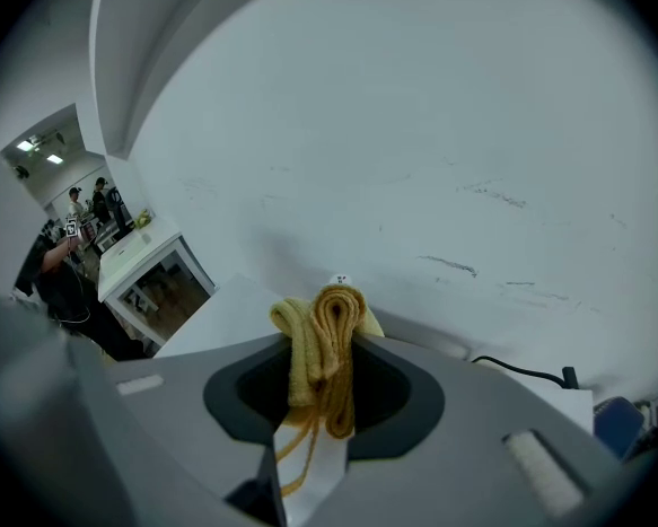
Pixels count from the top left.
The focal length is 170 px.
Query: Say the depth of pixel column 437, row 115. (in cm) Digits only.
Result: 10.4
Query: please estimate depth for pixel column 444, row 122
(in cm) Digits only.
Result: 10.4
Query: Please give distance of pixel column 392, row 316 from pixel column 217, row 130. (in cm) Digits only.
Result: 47.6
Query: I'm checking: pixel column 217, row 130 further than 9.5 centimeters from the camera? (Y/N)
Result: Y
